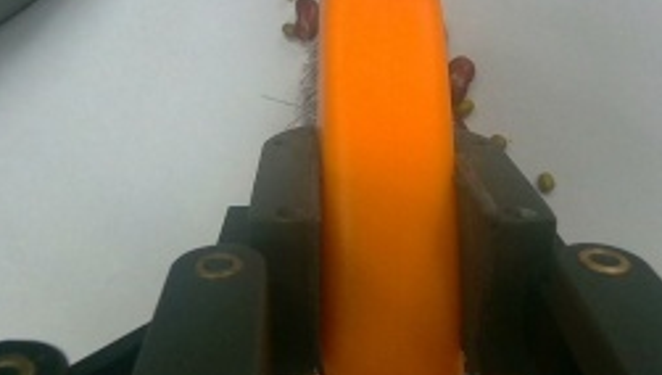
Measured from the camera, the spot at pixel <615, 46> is 5.9 inches away.
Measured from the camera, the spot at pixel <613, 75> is 5.8 inches away.
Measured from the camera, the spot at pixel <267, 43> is 7.0 inches away.
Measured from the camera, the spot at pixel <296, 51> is 6.8 inches away.
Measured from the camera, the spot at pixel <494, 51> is 6.2 inches away.
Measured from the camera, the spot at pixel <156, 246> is 6.6 inches away.
